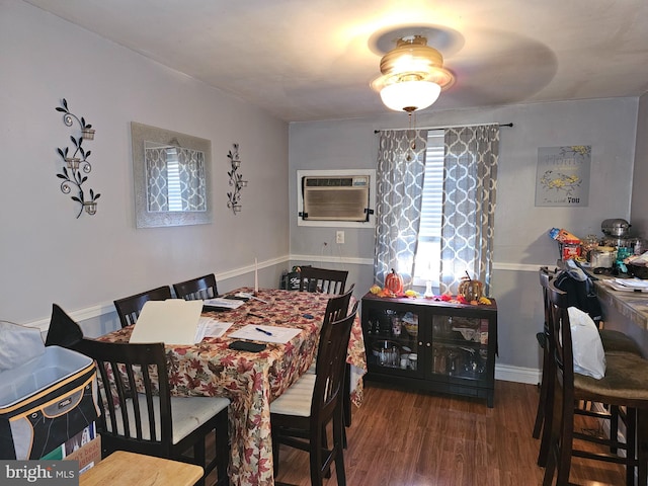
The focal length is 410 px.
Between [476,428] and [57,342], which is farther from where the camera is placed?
[476,428]

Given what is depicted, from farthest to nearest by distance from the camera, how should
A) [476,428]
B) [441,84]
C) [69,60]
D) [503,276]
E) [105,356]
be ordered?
1. [503,276]
2. [476,428]
3. [441,84]
4. [69,60]
5. [105,356]

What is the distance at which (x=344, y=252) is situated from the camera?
3.99 m

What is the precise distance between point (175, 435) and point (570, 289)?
222cm

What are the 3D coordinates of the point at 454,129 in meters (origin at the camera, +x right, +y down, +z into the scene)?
(1.11, -0.97, 3.47)

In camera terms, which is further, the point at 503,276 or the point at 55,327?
the point at 503,276

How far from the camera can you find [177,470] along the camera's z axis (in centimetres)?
100

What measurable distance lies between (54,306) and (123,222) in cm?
74

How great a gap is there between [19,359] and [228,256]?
2.06m

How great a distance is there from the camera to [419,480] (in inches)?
87.7

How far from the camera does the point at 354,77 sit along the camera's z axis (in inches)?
105

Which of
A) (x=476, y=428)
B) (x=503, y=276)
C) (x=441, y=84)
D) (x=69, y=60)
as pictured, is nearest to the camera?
(x=69, y=60)

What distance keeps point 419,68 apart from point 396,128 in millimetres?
1615

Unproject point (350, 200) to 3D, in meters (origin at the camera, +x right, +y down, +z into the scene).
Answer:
(0.26, -0.40, 3.90)

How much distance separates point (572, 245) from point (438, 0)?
224 centimetres

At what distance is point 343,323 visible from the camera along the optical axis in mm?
1827

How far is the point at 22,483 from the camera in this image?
0.86 metres

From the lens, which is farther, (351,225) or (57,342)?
(351,225)

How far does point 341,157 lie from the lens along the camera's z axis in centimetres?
391

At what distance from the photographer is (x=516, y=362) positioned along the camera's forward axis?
3.53m

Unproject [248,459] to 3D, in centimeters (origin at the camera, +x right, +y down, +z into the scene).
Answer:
(-30, 86, 162)

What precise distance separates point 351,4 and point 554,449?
7.56ft

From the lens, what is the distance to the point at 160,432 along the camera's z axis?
159cm
